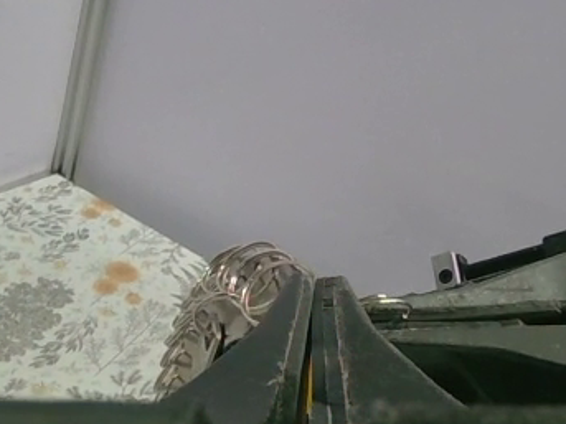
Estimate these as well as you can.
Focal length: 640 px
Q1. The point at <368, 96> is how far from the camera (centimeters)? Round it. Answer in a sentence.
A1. In this image, the depth of the point at <368, 96> is roughly 82 cm.

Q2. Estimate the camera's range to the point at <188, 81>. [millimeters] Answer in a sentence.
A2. From where the picture was taken, the point at <188, 81> is about 924 mm away.

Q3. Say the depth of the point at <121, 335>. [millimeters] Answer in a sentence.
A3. Along the camera's viewing axis, the point at <121, 335> is 755 mm out.

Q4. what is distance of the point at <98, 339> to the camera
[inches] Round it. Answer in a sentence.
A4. The distance between the lens and the point at <98, 339> is 29 in.

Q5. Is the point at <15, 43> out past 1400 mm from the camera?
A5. No.

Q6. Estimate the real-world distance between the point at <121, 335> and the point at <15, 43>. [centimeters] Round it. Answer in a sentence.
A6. The actual distance between the point at <121, 335> and the point at <15, 43> is close to 41 cm.

